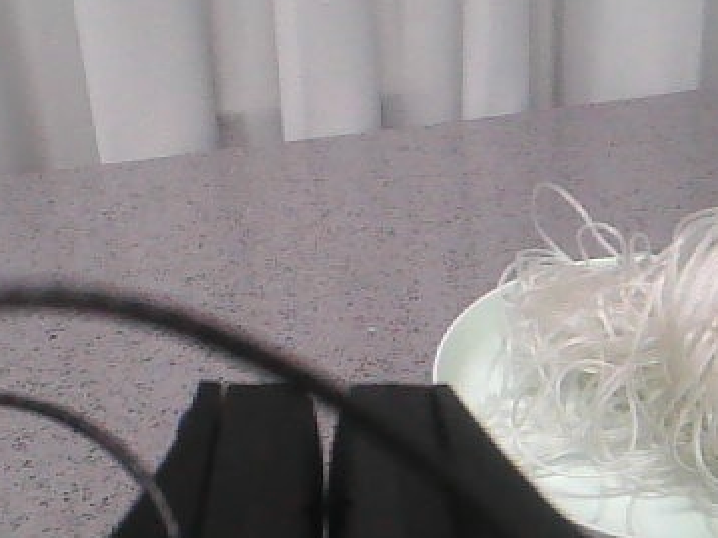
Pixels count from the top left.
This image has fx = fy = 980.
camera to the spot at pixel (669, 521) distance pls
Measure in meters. Approximately 0.340 meters
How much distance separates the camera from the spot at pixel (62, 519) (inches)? Approximately 14.4 inches
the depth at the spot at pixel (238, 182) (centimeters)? Approximately 63.9 centimeters
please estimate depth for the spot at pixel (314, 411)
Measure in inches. Approximately 4.3 inches
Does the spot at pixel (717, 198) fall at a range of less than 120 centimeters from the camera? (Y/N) Y
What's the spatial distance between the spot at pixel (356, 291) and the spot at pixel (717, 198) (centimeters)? Approximately 22.0 centimeters
